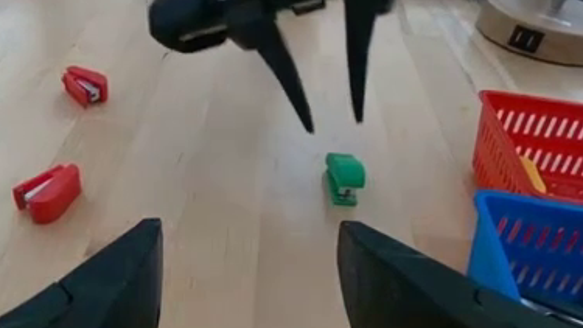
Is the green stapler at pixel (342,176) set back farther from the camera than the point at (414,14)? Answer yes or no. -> no
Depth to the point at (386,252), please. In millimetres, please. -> about 91 mm
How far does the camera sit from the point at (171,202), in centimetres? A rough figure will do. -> about 30 cm
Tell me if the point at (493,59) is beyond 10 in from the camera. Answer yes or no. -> yes
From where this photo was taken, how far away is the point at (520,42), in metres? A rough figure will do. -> about 0.58 m
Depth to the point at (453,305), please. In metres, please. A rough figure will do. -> about 0.07 m
